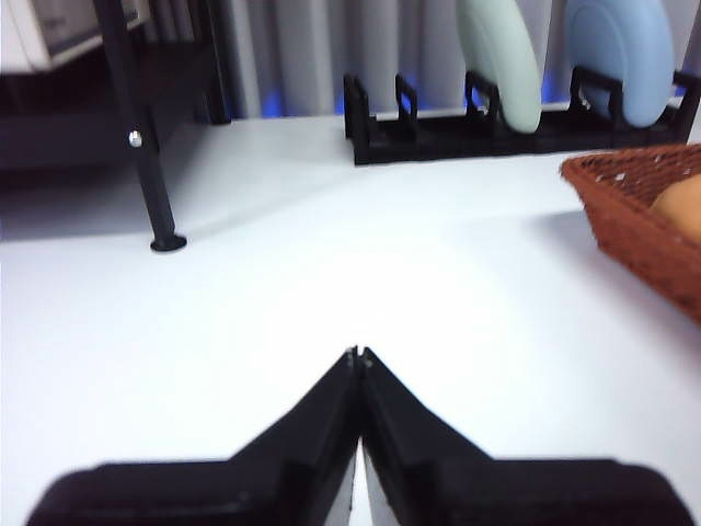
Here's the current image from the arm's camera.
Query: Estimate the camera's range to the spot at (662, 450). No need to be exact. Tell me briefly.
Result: Somewhere near 24 cm.
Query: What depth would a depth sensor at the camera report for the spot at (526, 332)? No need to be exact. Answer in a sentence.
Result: It's about 31 cm away.
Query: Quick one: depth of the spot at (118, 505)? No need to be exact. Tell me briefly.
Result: 5 cm or so.
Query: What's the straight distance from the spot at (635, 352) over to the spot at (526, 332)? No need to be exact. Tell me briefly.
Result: Roughly 6 cm.
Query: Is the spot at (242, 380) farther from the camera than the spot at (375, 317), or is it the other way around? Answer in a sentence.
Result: It would be the spot at (375, 317).
